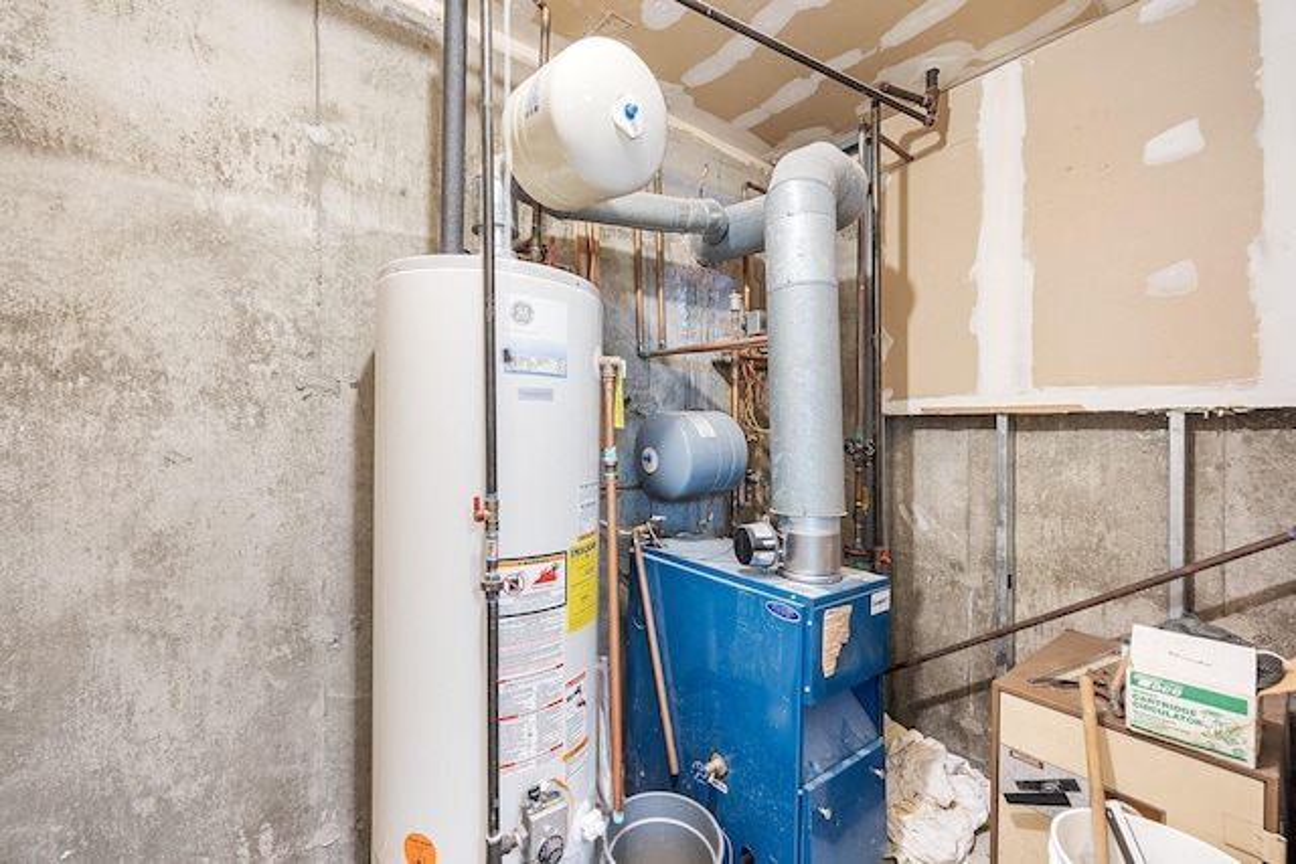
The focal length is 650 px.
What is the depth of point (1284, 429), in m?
1.64
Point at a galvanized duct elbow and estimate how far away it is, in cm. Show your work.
Location: (808, 351)
Endpoints: (804, 577), (813, 144)
Apparent size = √((813 - 804)² + (577 - 144)²) = 433 px
Real size ≈ 112.4 cm
Distance = focal length · real size / apparent size = 650 · 112.4 / 433 = 168.7 cm
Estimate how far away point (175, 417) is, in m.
1.46
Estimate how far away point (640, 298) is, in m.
2.31
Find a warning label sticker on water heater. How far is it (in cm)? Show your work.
Location: (533, 660)
Endpoints: (529, 765), (537, 557)
Apparent size = √((537 - 529)² + (765 - 557)²) = 208 px
Real size ≈ 43.2 cm
Distance = focal length · real size / apparent size = 650 · 43.2 / 208 = 135.0 cm
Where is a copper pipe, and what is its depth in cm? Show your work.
Location: (612, 587)
Endpoints: (608, 357), (616, 814)
Apparent size = √((616 - 608)² + (814 - 357)²) = 457 px
Real size ≈ 109.7 cm
Distance = focal length · real size / apparent size = 650 · 109.7 / 457 = 156.0 cm
